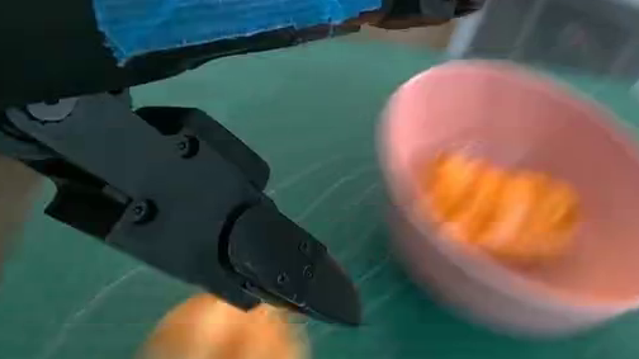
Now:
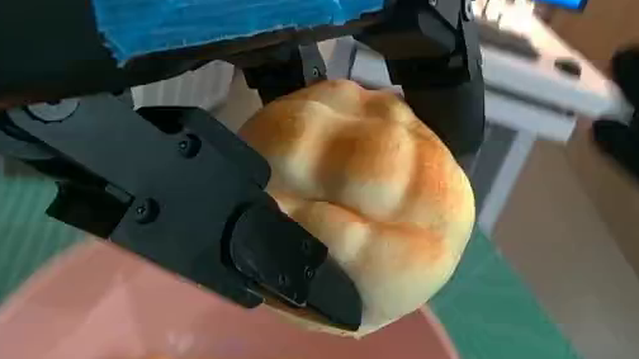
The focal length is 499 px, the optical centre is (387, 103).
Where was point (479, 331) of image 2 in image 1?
out of view
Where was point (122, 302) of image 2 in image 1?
[422, 123]
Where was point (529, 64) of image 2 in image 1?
out of view
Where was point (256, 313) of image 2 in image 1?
[497, 146]
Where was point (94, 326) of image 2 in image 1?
[410, 135]
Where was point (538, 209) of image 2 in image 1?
out of view
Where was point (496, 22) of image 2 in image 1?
out of view
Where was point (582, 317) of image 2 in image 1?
out of view
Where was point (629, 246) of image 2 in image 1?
out of view
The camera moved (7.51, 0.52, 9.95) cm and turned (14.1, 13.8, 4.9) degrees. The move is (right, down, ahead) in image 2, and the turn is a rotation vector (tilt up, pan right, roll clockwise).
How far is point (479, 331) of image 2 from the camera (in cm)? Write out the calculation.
Same point in image 1: out of view, so can't triangulate
Depth by eye ≈ 38.3 cm
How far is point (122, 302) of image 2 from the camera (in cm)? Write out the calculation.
Same point in image 1: (422, 123)
Lens distortion: small
With the camera's turn undone = (422, 123) rotated by (-14.1, -13.8, -4.9) degrees = (307, 253)
Disparity in x = 307 - 122 = 185 px
Pixels from centre = 307 - 387 = -80 px
Depth = (focal length * move right - pixels from centre * move ahead) / disparity = (499 * 7.51 - (-80) * 9.95) / 185 = (3747.49 - (-796)) / 185 = 4543.49 / 185 = 24.6 cm
